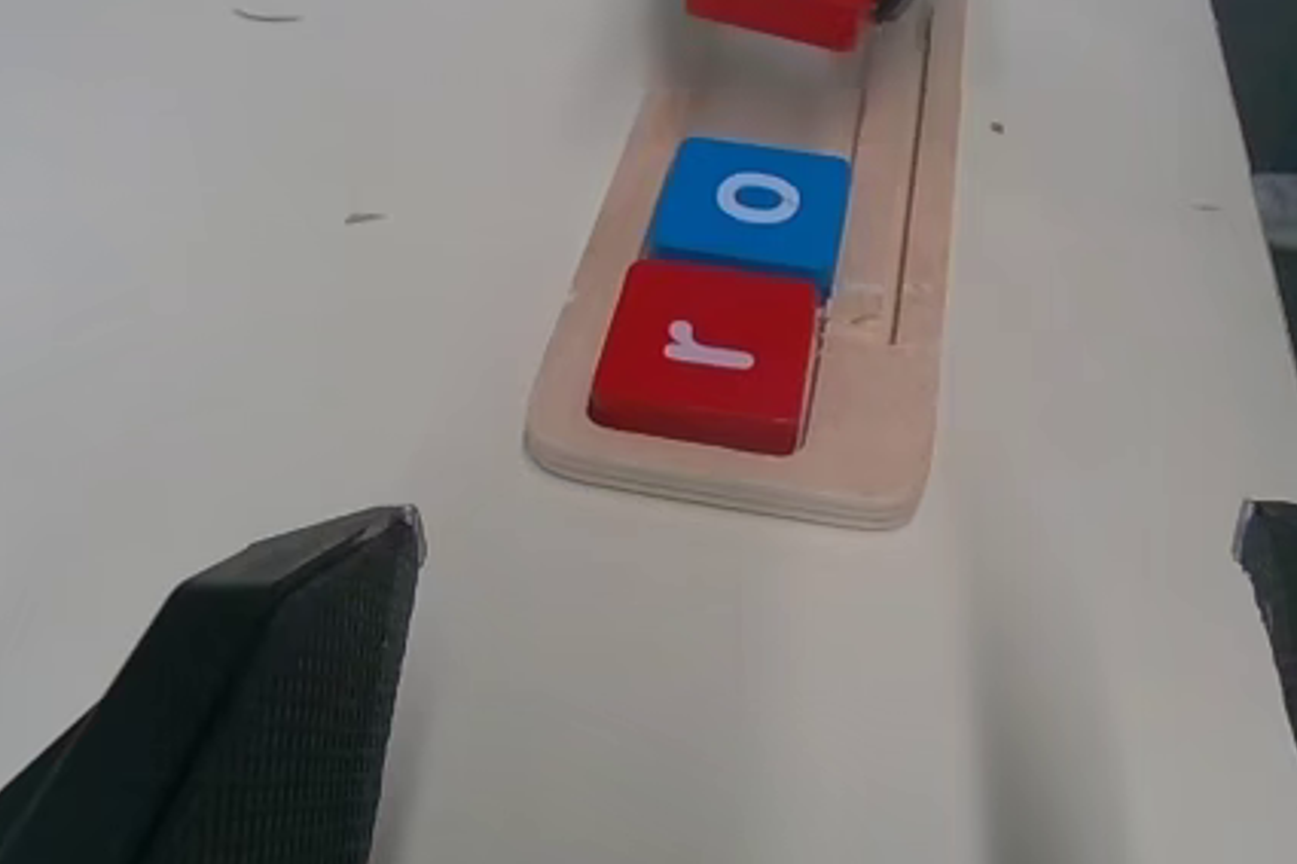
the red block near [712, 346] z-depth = 18.6 centimeters
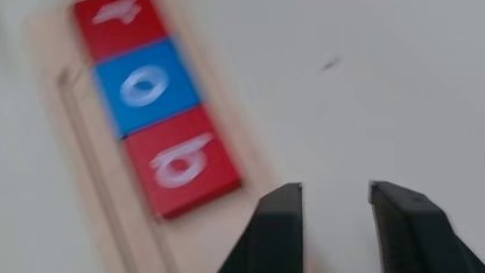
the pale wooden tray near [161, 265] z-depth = 14.6 centimeters
